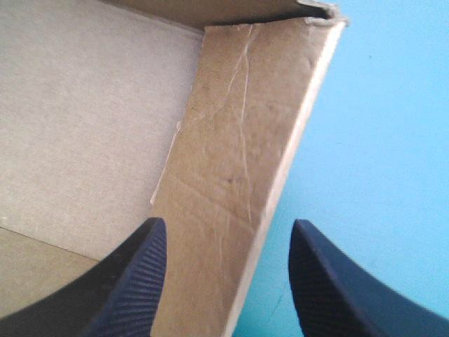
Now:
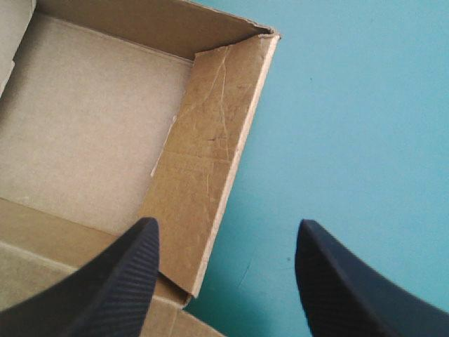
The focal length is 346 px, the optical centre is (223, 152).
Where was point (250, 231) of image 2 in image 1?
[281, 258]
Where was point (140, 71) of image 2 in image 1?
[131, 49]
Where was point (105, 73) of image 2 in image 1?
[84, 54]
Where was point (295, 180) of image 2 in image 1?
[341, 191]
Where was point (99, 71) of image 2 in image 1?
[75, 52]
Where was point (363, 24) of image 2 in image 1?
out of view
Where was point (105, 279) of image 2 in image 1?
on the gripper
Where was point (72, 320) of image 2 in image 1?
on the gripper
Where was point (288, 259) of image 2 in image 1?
hidden
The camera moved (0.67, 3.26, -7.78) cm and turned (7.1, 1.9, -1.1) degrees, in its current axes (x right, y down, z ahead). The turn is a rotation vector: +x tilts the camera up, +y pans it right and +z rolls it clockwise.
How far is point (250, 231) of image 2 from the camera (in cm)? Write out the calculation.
Match in image 1: (281, 258)
Lens distortion: small
With the camera's turn undone = (281, 258) rotated by (-7.1, -1.9, 1.1) degrees = (269, 307)
Parallax in y = 307 - 231 = 76 px
Pixels from centre = 307 - 152 = 155 px
Depth = (focal length * move down - pixels from centre * move ahead) / parallax = (346 * 3.26 - 155 * (-7.78)) / 76 = (1127.96 - (-1205.9)) / 76 = 2333.86 / 76 = 30.7 cm
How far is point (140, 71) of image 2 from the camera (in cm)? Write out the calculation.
Match in image 1: (131, 49)
Lens distortion: small
With the camera's turn undone = (131, 49) rotated by (-7.1, -1.9, 1.1) degrees = (123, 92)
Parallax in y = 92 - 71 = 21 px
Pixels from centre = 92 - 152 = -60 px
Depth = (focal length * move down - pixels from centre * move ahead) / parallax = (346 * 3.26 - (-60) * (-7.78)) / 21 = (1127.96 - 466.8) / 21 = 661.16 / 21 = 31.5 cm
